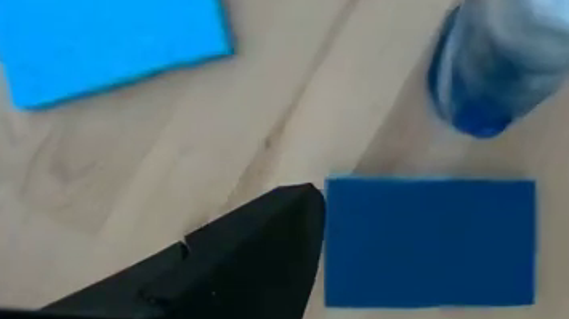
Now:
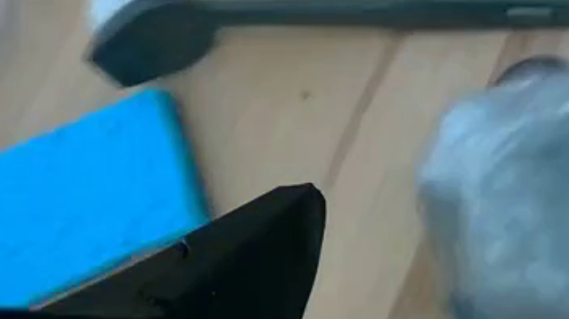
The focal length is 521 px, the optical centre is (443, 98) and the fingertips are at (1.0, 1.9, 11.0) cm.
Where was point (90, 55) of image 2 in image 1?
out of view
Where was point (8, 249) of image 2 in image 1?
[54, 51]
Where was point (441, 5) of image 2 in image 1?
out of view
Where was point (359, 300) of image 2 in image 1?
[350, 125]
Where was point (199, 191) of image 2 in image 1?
[226, 26]
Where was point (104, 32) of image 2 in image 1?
out of view
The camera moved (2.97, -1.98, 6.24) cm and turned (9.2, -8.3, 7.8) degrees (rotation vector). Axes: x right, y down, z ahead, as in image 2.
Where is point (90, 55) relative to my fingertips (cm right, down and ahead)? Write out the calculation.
Match in image 1: out of view, so can't triangulate
Estimated depth ~ 19.7 cm
Right of the camera ~ -13.5 cm
Down from the camera ~ -1.6 cm
From the fingertips = (right, down, depth) - fingertips = (-13.5, -1.6, 19.7) - (1.0, 1.9, 11.0) = (-14.5, -3.5, 8.7) cm
Is that point where the fingertips would close? no
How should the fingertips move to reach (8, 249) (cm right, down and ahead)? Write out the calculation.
Match in image 1: (54, 51)
Lens distortion: small
With the camera's turn undone = (54, 51) rotated by (-9.2, 8.3, -7.8) degrees = (162, 179)
Disparity in x = 162 - 8 = 154 px
Pixels from centre = 162 - 443 = -281 px
Depth = (focal length * move right - pixels from centre * move ahead) / disparity = (521 * 2.97 - (-281) * 6.24) / 154 = (1547.37 - (-1753.44)) / 154 = 3300.81 / 154 = 21.4 cm
Right of the camera ~ -18.1 cm
Down from the camera ~ 6.3 cm
From the fingertips = (right, down, depth) - fingertips = (-18.1, 6.3, 21.4) - (1.0, 1.9, 11.0) = (-19.1, 4.4, 10.4) cm
Is that point where the fingertips would close? no
